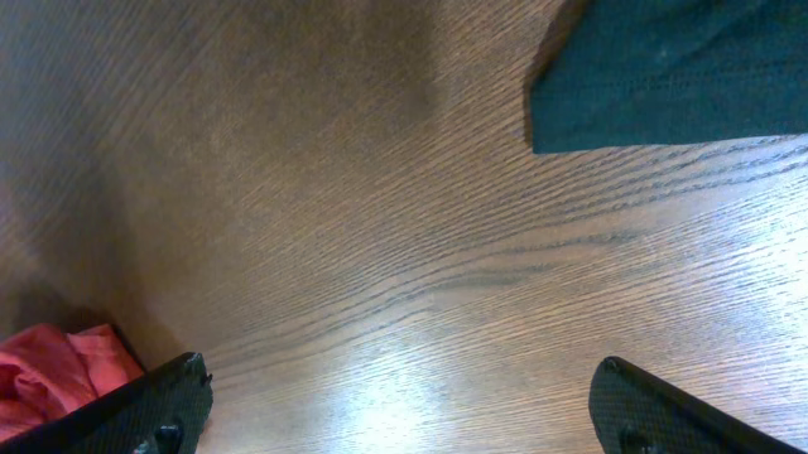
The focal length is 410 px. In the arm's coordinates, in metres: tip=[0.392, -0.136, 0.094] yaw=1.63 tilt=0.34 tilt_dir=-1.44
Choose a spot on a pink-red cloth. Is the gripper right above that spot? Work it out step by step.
Pink-red cloth: pixel (63, 370)
Spot straight below the gripper: (478, 208)
Gap right in the picture ~ -0.291 m
Gap up in the picture ~ -0.161 m
Picture right, in the arm's axes = (cos(yaw), sin(yaw)) = (cos(1.63), sin(1.63)) = (-0.059, 0.998)
Picture up, in the arm's axes = (-sin(yaw), cos(yaw)) = (-0.998, -0.059)
Move = gap right * picture right + gap up * picture up = -0.291 * (-0.059, 0.998) + (-0.161) * (-0.998, -0.059) = (0.178, -0.281) m
Goal = tip + move = (0.392, -0.136) + (0.178, -0.281) = (0.570, -0.417) m
Distance to move = sqrt(0.178**2 + (-0.281)**2) = 0.333 m
Lined up (within 0.02 m)? 0.333 >= 0.02, so no
